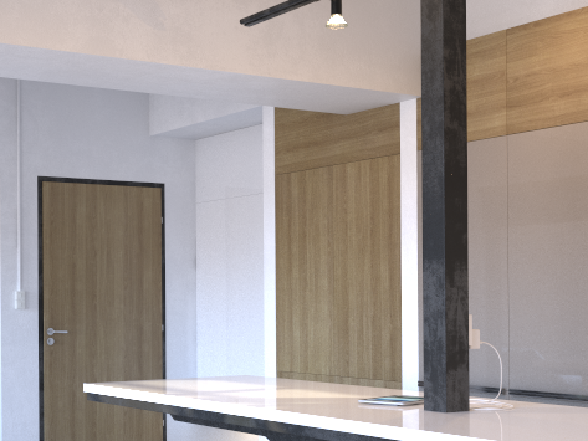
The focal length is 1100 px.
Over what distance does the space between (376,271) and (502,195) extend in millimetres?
950

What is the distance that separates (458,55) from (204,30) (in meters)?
1.67

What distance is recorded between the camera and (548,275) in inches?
191

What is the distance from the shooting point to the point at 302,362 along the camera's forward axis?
6272 mm

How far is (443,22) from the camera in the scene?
3.40m

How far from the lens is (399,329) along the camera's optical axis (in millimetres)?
5611

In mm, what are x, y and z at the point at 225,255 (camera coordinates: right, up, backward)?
(-498, -254, -7996)

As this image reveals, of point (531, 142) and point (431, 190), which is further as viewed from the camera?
point (531, 142)

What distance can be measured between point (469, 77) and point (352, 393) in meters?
1.91

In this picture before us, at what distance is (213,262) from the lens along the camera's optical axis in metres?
8.14

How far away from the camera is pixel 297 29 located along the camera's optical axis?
16.7 ft

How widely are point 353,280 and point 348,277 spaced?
46 mm

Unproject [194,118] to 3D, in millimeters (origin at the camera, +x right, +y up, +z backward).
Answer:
(-689, 700, -7648)

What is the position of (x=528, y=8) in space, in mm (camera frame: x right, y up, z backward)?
(1078, 973, -5211)

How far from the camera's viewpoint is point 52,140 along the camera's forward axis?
25.3 feet

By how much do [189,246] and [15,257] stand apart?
4.56ft

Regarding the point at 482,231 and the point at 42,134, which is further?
the point at 42,134

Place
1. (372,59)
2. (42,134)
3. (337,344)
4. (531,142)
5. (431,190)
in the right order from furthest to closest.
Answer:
(42,134) → (337,344) → (372,59) → (531,142) → (431,190)

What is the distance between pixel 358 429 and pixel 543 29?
250cm

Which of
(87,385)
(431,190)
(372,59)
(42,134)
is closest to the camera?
(431,190)

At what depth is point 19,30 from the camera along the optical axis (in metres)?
4.31

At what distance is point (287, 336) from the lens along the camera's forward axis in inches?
252

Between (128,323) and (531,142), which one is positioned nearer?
(531,142)
